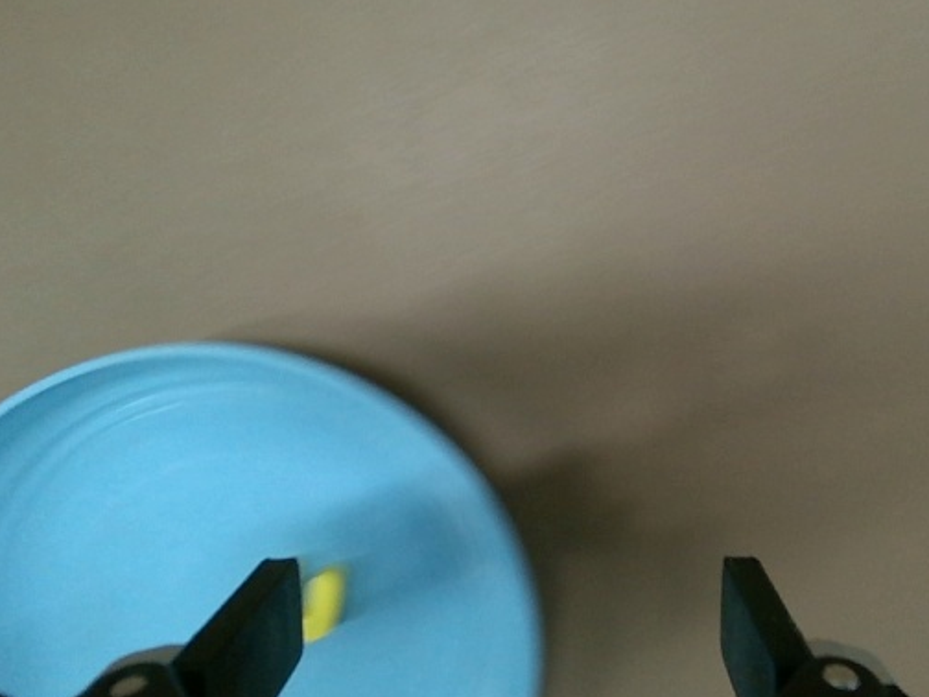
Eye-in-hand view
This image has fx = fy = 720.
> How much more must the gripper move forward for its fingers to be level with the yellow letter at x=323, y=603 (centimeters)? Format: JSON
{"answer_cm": 6.0}
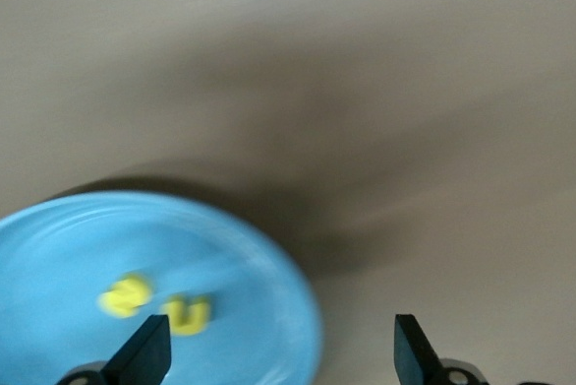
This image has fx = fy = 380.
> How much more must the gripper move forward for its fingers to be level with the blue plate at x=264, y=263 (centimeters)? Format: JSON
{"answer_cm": 4.5}
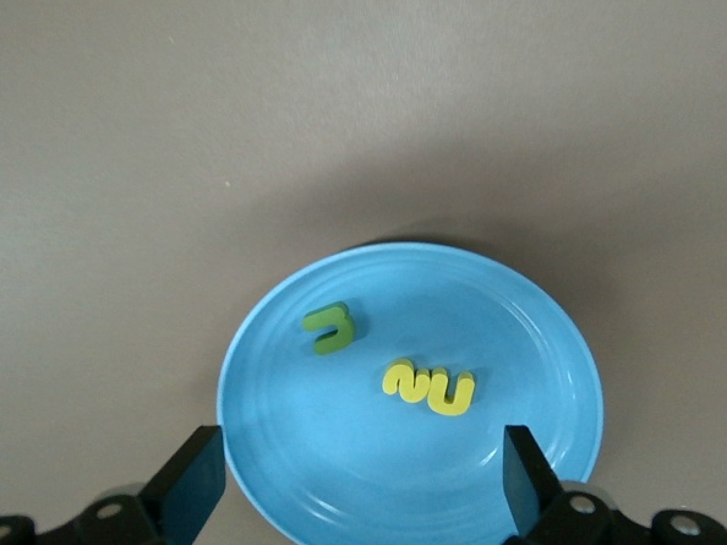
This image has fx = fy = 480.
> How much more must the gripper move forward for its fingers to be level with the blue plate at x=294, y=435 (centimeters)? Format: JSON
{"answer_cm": 9.5}
